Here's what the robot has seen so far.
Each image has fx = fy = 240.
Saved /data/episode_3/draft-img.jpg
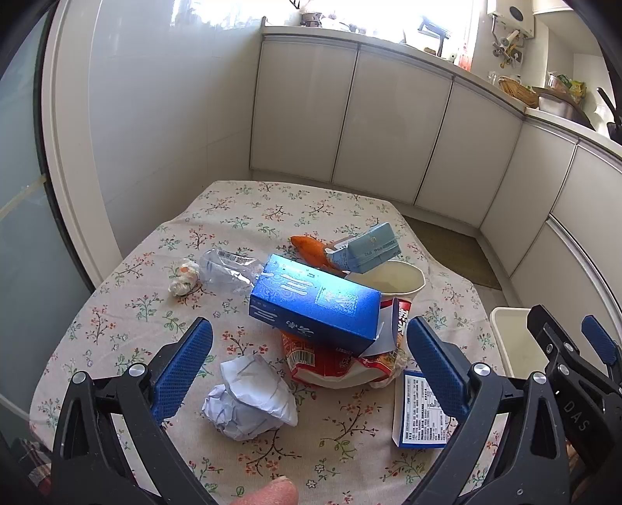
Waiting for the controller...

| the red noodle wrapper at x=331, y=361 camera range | 21cm. |
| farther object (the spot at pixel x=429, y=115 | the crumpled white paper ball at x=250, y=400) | The spot at pixel x=429, y=115. |
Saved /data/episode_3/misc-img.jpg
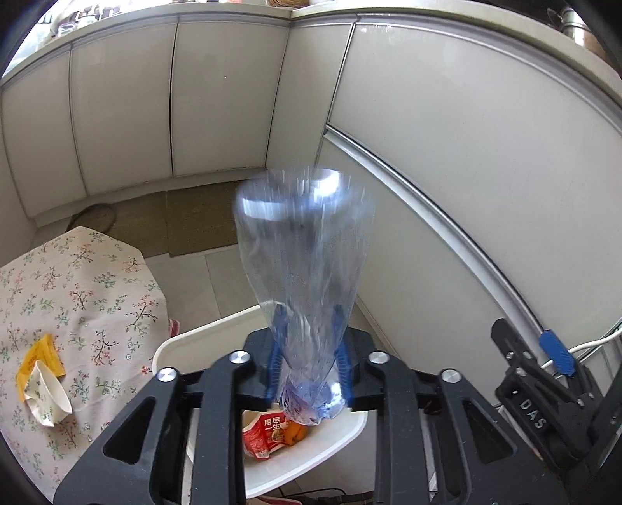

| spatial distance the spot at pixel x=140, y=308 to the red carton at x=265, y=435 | 30cm. |
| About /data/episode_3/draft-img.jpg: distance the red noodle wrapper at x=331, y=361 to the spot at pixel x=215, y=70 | 80cm. |
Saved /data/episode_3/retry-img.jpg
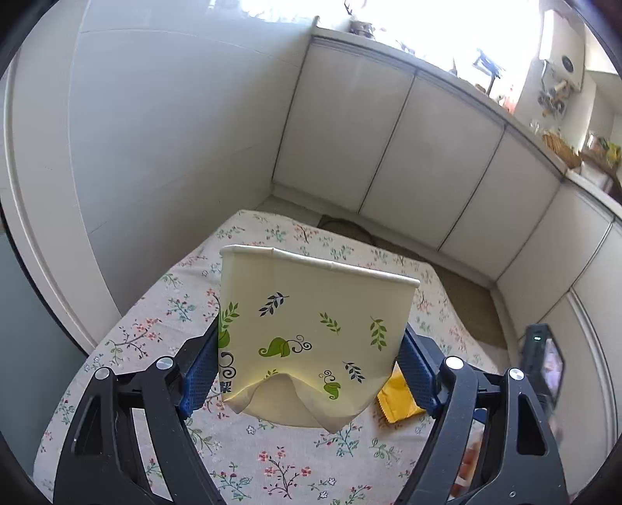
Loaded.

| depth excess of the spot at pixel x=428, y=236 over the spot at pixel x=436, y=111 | 29cm. |
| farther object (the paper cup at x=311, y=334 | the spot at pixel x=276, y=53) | The spot at pixel x=276, y=53. |
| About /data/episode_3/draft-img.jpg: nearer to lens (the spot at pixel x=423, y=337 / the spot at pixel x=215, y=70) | The spot at pixel x=423, y=337. |
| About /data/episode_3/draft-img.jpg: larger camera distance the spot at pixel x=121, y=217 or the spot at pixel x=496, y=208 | The spot at pixel x=496, y=208. |
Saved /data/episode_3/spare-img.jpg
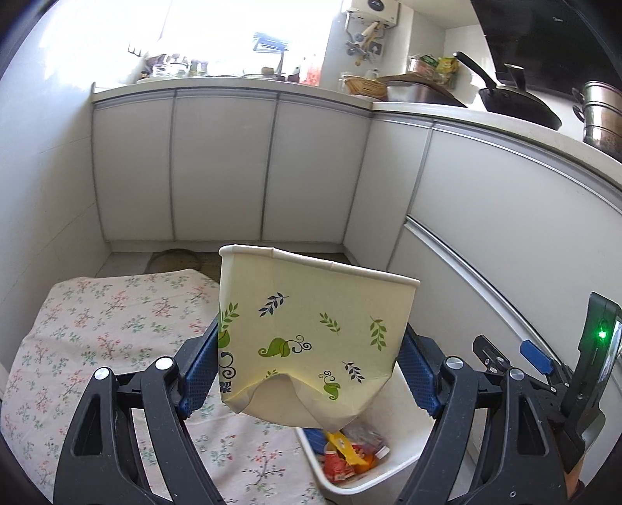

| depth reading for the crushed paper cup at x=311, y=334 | 9cm. |
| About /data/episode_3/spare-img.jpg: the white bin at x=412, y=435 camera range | 33cm. |
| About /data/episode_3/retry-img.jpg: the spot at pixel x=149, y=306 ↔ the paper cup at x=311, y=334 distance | 26cm. |
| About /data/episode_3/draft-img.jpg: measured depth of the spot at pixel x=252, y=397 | 15cm. |
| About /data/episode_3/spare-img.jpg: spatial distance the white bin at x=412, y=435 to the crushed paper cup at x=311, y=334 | 44cm. |
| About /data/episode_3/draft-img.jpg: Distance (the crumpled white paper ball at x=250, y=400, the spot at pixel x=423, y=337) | 13cm. |
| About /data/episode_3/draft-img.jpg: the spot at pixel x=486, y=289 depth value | 79cm. |
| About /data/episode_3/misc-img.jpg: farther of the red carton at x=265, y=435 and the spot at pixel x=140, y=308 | The red carton at x=265, y=435. |
